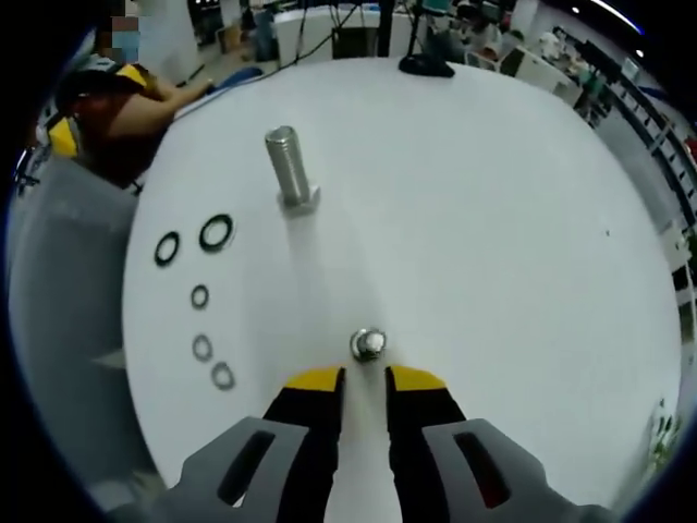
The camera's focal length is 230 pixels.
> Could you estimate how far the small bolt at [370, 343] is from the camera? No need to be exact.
5 in
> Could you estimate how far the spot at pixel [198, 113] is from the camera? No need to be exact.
10 in
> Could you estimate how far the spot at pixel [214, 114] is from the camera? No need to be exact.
10 in
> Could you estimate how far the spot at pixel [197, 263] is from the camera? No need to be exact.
6 in
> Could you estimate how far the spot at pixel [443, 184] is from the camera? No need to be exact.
7 in
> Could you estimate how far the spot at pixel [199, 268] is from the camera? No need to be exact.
6 in
